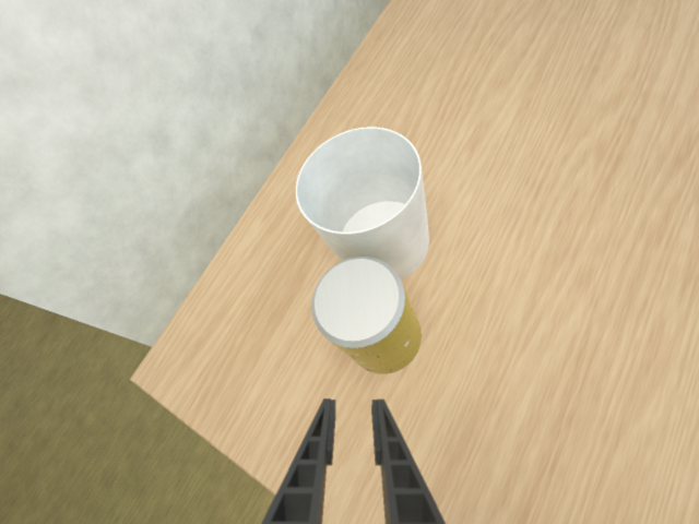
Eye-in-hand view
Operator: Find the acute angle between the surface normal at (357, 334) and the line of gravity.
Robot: Roughly 1 deg.
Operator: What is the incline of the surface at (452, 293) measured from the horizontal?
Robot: Roughly 0 deg.
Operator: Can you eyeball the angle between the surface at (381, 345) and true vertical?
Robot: Roughly 1 deg.
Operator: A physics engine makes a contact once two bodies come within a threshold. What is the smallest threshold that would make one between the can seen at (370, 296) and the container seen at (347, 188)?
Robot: Roughly 15 millimeters.
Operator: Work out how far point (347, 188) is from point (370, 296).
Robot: Roughly 165 millimeters.
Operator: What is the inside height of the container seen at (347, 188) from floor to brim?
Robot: Roughly 111 millimeters.
